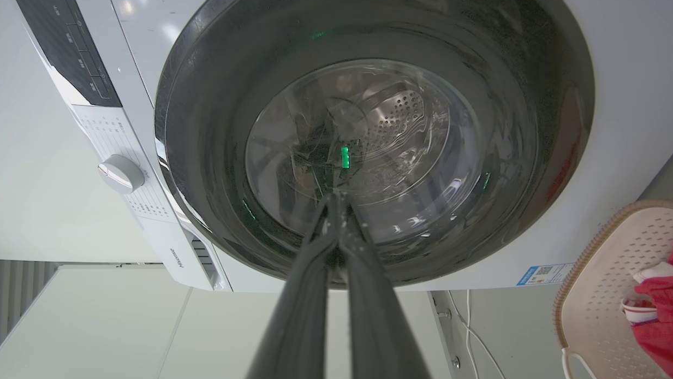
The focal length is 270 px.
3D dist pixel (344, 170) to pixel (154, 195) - 28.5 centimetres
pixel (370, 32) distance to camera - 22.9 centimetres
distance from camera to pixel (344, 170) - 39.9 centimetres
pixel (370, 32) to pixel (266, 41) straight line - 9.0 centimetres
